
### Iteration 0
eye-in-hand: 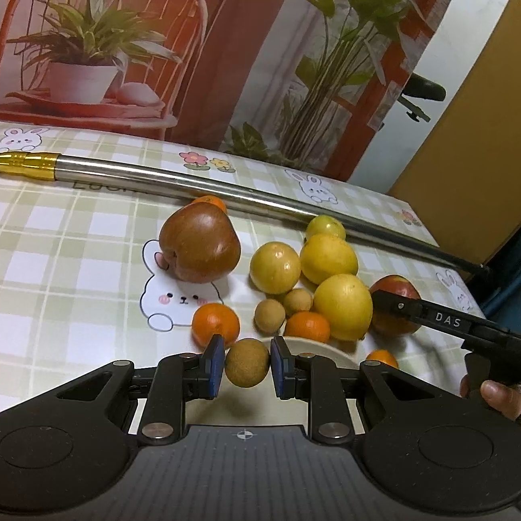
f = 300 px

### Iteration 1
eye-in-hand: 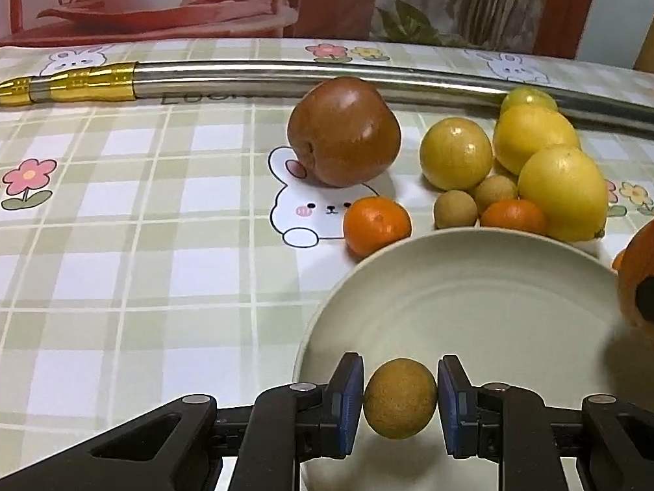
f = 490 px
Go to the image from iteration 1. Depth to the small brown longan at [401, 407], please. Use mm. It's 139 millimetres away.
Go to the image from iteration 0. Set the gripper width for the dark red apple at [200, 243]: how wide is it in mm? Just about 61 millimetres.
